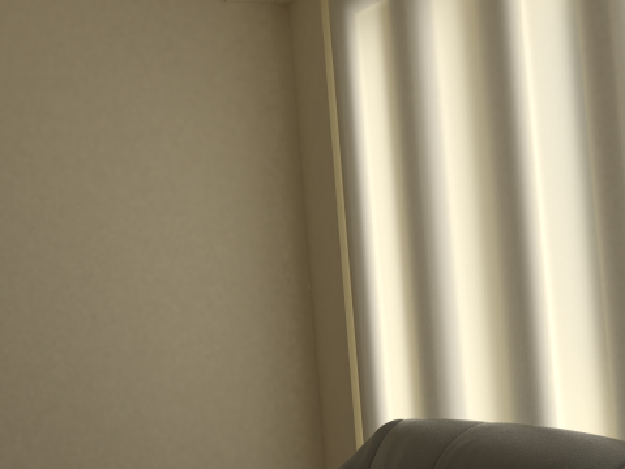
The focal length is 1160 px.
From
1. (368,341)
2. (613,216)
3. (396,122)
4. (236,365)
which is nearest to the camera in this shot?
(613,216)

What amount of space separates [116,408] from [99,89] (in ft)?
4.38

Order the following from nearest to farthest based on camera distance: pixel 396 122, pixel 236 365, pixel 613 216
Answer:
1. pixel 613 216
2. pixel 396 122
3. pixel 236 365

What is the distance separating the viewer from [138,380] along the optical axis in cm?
481

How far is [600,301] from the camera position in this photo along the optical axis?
10.7 ft

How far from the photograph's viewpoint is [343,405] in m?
4.90

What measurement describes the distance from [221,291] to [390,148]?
1.10 meters

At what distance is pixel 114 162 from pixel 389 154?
3.99 feet

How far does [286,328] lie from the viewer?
16.7 ft

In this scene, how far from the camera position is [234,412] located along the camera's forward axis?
4.97 m

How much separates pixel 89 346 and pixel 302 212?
1.12 m

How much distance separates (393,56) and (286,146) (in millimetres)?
996

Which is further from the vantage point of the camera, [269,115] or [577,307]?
[269,115]

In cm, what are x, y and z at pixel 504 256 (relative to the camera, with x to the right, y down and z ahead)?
(60, 7, 369)

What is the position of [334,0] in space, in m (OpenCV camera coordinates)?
(0.09, -0.95, 4.70)

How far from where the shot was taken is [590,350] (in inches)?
131

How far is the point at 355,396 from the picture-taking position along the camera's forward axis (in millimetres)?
4822

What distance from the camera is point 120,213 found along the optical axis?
4823 mm

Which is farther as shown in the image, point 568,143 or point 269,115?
point 269,115

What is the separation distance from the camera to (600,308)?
10.7ft

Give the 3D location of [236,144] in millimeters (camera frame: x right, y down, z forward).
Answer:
(-332, -394, 5052)

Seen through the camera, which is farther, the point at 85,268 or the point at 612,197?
the point at 85,268

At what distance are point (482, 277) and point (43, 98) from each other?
2017 mm
